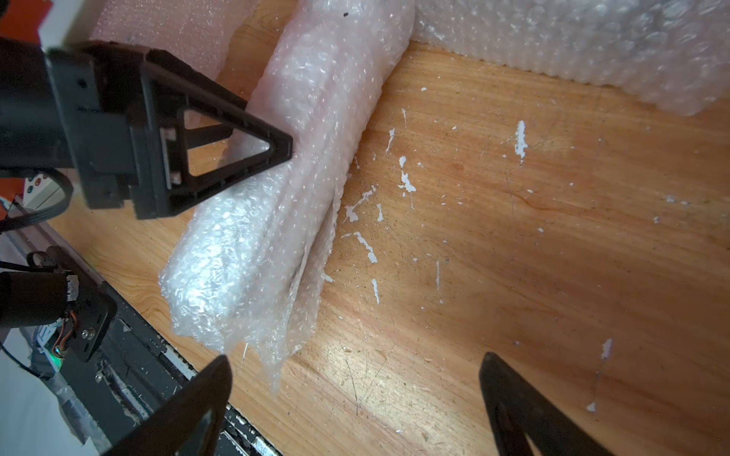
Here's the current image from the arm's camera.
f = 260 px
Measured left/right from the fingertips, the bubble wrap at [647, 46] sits 14 centimetres right.
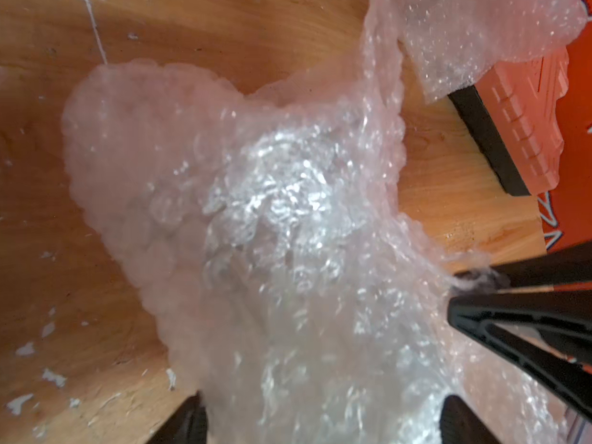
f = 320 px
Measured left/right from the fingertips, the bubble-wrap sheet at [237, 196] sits 2 centimetres left.
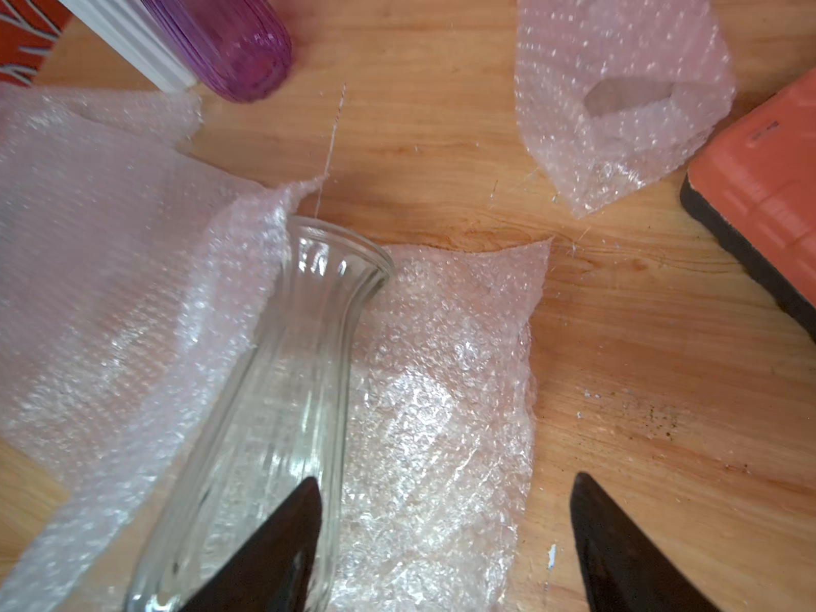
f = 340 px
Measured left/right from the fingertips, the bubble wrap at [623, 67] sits 9 centimetres right.
